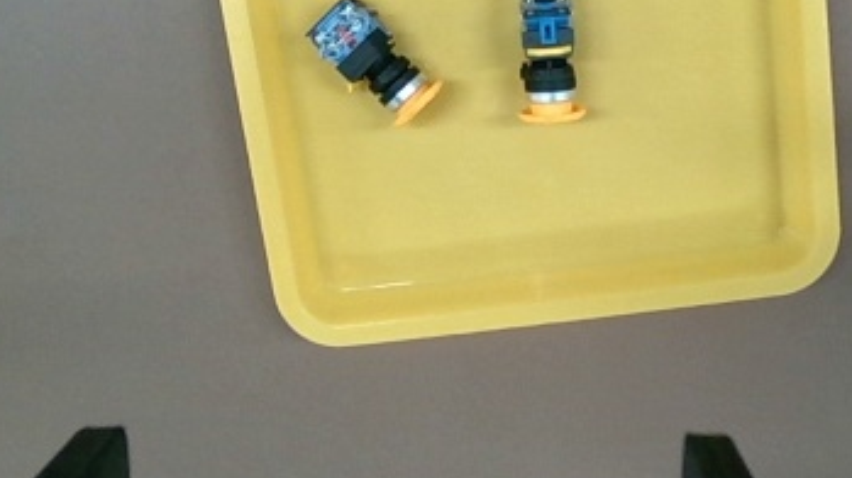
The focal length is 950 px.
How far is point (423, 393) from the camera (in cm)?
59.5
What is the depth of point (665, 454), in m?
0.60
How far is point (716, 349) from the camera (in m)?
0.58
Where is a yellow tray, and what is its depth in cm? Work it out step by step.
Location: (792, 47)
Edges: (246, 132), (829, 55)
Size in the image = √((829 − 246)² + (132 − 55)²) = 588 px
True size ≈ 33.2 cm
Depth = focal length × true size / size in the image = 950 × 33.2 / 588 = 53.6 cm
